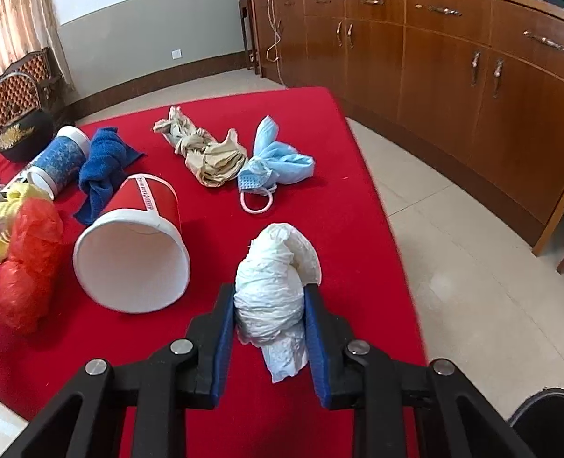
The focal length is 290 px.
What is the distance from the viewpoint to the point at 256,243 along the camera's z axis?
11.8cm

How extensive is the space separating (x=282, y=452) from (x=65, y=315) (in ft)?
0.570

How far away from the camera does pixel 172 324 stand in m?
0.157

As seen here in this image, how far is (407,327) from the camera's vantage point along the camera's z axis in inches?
5.69

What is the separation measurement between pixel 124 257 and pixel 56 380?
103 mm

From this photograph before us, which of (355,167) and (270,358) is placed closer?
(270,358)

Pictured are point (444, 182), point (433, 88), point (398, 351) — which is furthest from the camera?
point (444, 182)

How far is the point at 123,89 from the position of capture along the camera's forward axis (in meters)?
2.134

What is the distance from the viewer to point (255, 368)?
5.35 inches

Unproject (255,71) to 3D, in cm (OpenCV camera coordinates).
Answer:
(-21.9, -138.9, 224.8)

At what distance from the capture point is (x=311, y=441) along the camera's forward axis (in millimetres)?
106

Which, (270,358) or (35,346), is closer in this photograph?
(270,358)

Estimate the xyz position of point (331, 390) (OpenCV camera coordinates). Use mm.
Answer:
(14, 43, 67)

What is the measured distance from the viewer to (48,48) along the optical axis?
1.455 m

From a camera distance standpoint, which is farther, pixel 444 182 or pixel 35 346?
pixel 444 182

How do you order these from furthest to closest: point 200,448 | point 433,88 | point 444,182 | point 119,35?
point 119,35, point 444,182, point 433,88, point 200,448

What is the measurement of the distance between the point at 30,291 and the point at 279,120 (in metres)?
0.336

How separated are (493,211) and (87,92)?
3.036m

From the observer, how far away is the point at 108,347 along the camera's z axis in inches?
5.67

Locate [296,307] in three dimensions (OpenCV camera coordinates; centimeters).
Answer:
(0.5, 2.9, 10.4)

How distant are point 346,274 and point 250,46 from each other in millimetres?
2690

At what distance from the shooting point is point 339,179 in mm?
249

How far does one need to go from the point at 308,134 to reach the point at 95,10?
268.1 centimetres
